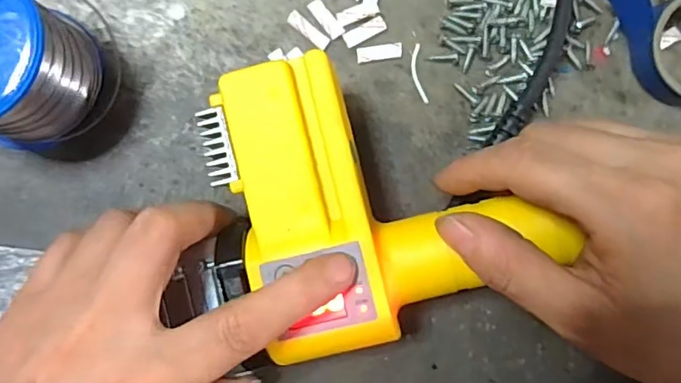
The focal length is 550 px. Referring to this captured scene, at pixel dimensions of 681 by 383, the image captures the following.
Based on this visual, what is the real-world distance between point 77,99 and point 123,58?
29 millimetres

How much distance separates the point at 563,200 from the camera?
0.573ft

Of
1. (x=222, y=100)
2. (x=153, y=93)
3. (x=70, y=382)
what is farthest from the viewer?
(x=153, y=93)

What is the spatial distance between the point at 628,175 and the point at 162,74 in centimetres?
20.0

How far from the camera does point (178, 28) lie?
0.257m

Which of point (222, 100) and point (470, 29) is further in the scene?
point (470, 29)

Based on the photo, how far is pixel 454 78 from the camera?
263mm

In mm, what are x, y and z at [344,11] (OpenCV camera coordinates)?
(2, -86, 260)

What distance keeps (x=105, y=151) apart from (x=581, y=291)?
20.6 cm

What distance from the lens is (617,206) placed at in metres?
0.164

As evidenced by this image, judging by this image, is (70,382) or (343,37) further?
(343,37)

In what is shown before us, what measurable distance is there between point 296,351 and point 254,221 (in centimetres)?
5.1

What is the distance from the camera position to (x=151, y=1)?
257mm

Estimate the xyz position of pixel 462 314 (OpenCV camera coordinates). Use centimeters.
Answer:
(5.7, 5.7, 26.2)

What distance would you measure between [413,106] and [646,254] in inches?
5.06

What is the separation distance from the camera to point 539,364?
262 mm

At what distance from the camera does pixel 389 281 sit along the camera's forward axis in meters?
0.206

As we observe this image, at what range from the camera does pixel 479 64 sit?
0.263 meters

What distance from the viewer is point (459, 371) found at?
0.261 meters

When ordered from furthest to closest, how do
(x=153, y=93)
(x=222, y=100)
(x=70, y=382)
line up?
(x=153, y=93) → (x=222, y=100) → (x=70, y=382)

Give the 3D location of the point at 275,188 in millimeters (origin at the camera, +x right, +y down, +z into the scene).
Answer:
(-24, -1, 207)

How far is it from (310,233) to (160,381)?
70 millimetres

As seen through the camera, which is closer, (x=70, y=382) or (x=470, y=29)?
(x=70, y=382)
